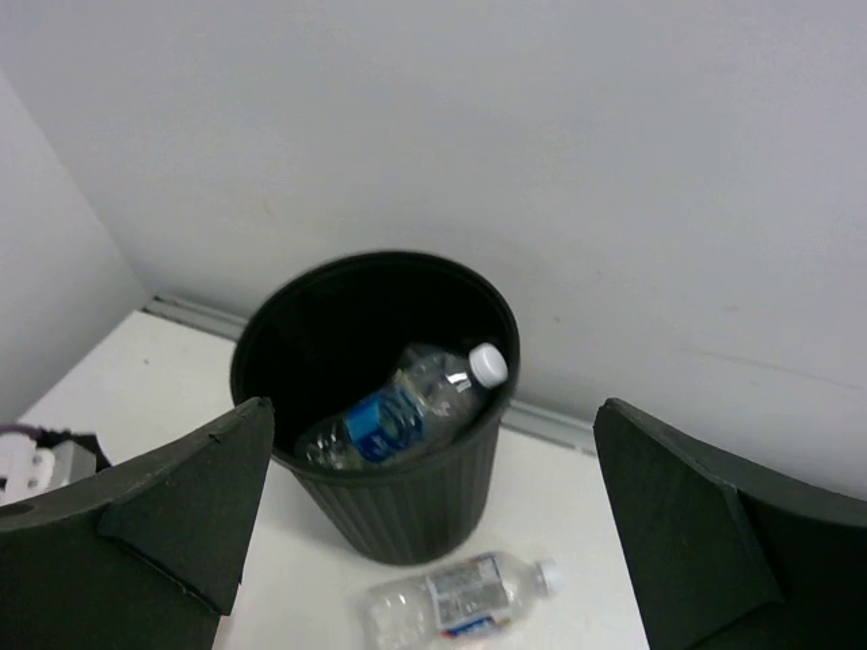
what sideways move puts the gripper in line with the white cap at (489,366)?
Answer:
1.6 inches right
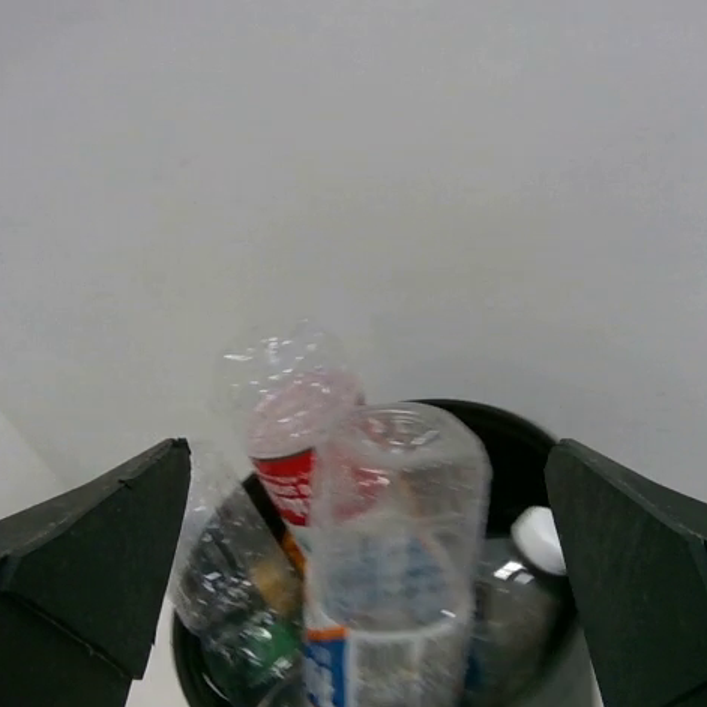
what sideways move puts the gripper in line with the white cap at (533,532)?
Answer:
3.1 inches right
